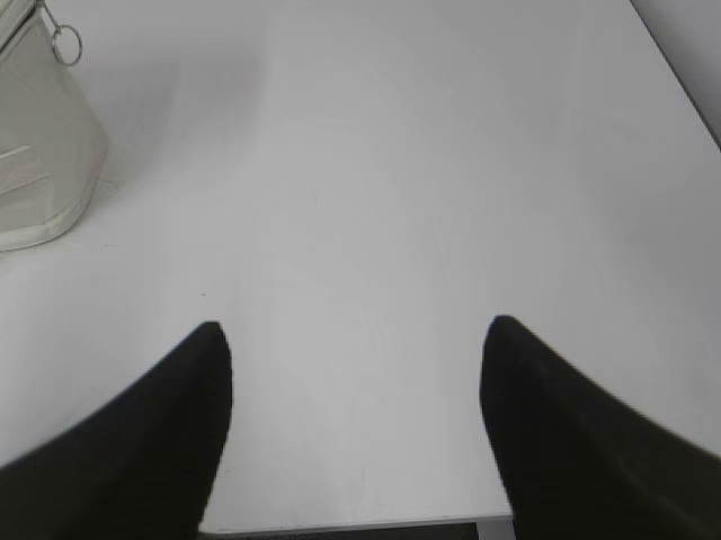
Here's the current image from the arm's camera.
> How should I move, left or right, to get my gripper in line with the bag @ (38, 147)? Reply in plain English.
Easy: left.
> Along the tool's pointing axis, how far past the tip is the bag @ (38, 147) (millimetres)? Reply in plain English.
Around 301 millimetres forward.
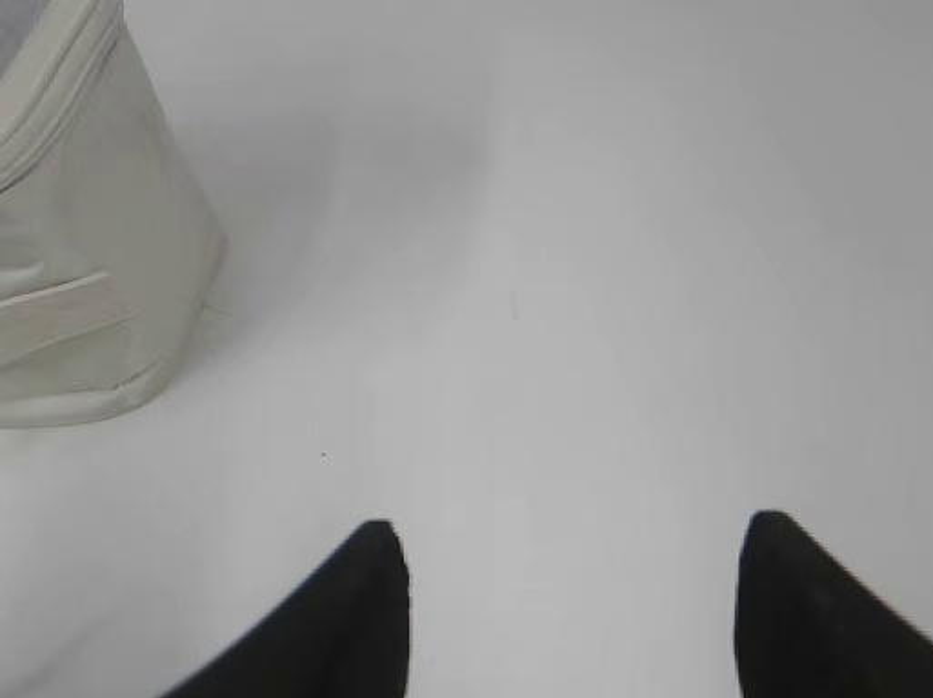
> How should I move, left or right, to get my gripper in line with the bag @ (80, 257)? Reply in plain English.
Easy: left.
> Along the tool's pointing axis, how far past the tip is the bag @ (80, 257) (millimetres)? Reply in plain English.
Around 255 millimetres forward.
